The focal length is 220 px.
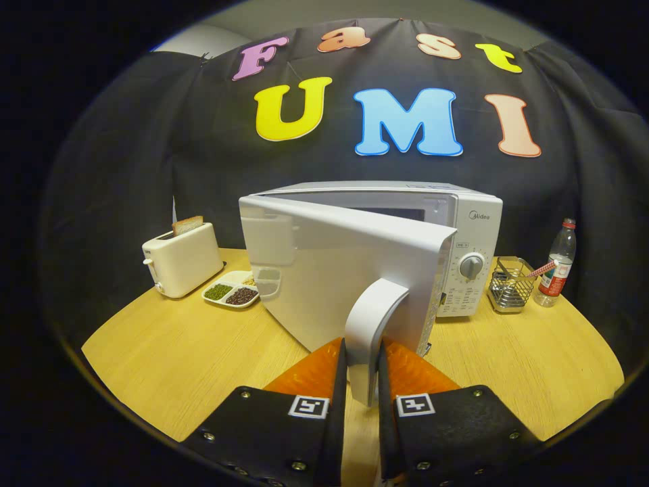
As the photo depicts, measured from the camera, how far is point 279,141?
0.717 metres

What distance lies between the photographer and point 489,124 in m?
0.456

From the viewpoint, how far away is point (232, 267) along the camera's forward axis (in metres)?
0.671

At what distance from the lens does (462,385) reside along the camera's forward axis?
186mm

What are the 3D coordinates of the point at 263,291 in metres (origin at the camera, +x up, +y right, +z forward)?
(-0.091, -0.104, 0.354)

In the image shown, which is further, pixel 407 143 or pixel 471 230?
pixel 407 143

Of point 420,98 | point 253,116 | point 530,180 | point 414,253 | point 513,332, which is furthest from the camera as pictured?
point 253,116

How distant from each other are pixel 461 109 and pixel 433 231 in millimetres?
726

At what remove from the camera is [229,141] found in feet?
2.463

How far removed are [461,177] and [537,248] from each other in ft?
1.256

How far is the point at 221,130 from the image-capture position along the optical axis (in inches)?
29.17

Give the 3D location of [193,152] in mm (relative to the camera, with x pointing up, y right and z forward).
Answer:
(462, -607, 783)

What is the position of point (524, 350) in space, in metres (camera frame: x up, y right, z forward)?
(-0.195, 0.307, 0.198)

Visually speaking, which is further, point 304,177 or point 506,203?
point 304,177

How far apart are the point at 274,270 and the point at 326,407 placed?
22.0cm

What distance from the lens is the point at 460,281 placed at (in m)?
0.280

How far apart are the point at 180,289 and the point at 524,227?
1022mm

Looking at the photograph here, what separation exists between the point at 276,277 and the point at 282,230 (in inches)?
3.44

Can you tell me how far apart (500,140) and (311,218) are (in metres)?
0.711

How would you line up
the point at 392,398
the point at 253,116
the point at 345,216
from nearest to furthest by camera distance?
the point at 392,398
the point at 345,216
the point at 253,116

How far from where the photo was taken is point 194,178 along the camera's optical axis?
2.681 feet

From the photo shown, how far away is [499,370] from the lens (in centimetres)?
18.4

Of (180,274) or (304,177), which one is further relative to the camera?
(304,177)
